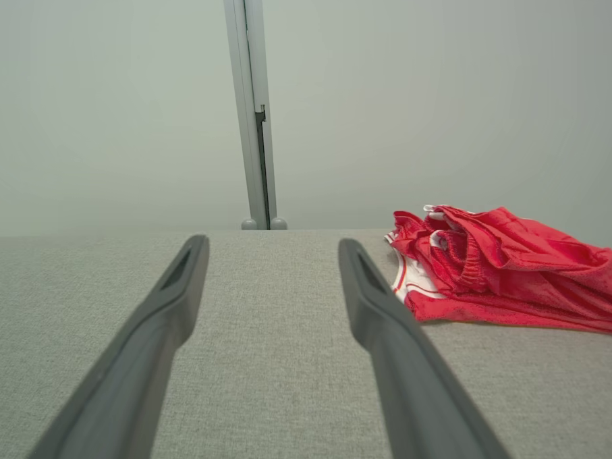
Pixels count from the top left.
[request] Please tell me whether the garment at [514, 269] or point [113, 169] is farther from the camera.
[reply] point [113, 169]
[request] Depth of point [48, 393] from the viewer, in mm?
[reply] 239
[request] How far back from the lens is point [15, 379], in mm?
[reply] 249
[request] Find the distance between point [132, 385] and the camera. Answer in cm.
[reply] 6.0
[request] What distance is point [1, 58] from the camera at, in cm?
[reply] 64.6
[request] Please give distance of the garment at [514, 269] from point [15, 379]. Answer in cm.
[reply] 42.8
